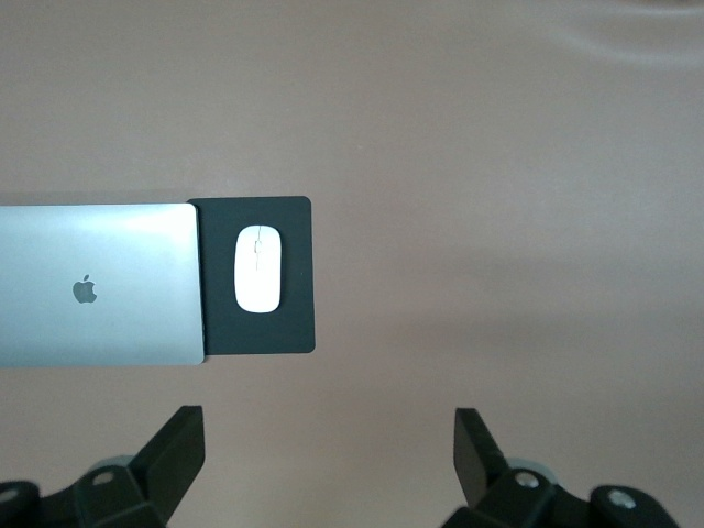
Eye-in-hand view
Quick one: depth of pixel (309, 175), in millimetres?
550mm

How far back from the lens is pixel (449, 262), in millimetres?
564mm

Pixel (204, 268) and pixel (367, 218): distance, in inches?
8.9in

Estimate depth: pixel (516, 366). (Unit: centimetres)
58.0cm

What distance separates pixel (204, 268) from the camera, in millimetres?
559mm

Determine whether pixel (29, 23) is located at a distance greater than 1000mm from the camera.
Nope

